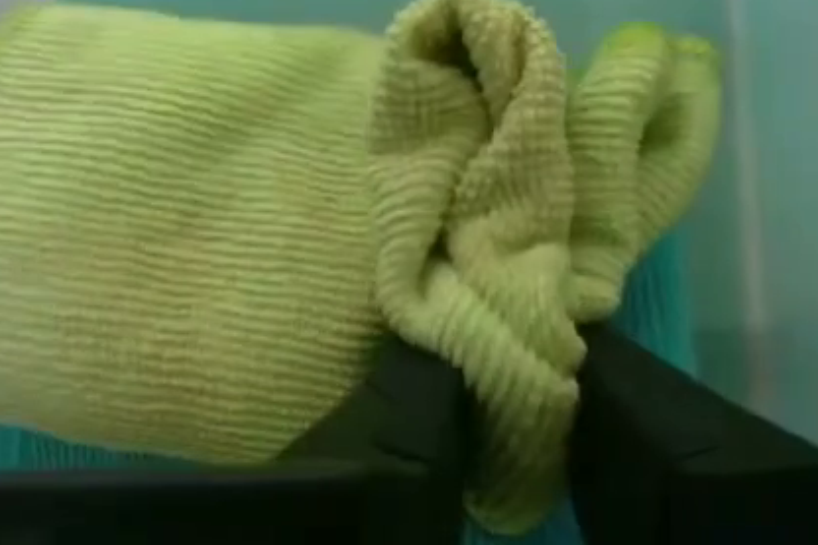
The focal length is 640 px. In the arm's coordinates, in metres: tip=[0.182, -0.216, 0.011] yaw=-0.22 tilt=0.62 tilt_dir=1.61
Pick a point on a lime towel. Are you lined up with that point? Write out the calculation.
Lime towel: at (510, 239)
Where the gripper would land, going straight down: (520, 324)
Offset right in the image ≈ 0.001 m
Offset up in the image ≈ 0.009 m
Image right, in the arm's axes = (cos(yaw), sin(yaw)) = (cos(-0.22), sin(-0.22)) = (0.976, -0.218)
Image up, in the arm's axes = (-sin(yaw), cos(yaw)) = (0.218, 0.976)
Move = offset right * image right + offset up * image up = 0.001 * (0.976, -0.218) + 0.009 * (0.218, 0.976) = (0.003, 0.009) m
Target = tip + move = (0.182, -0.216) + (0.003, 0.009) = (0.185, -0.207) m
Length of the move = sqrt(0.003^2 + 0.009^2) = 0.009 m
Lined up (within 0.02 m)? 0.009 < 0.02, so yes
